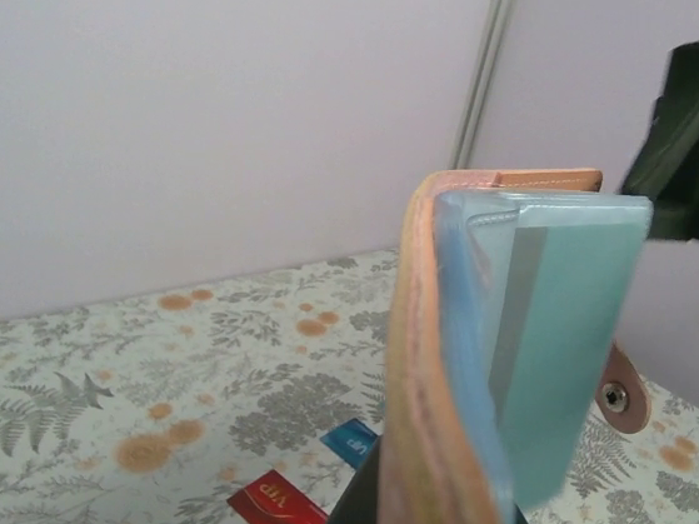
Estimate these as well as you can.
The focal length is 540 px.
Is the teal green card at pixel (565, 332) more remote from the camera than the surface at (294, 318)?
Nope.
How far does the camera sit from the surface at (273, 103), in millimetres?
About 745 mm.
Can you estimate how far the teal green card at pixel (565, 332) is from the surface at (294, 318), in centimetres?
About 65.2 cm.
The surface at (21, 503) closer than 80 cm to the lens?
Yep.
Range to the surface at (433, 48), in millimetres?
About 881 mm.
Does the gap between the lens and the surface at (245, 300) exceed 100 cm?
Nope.
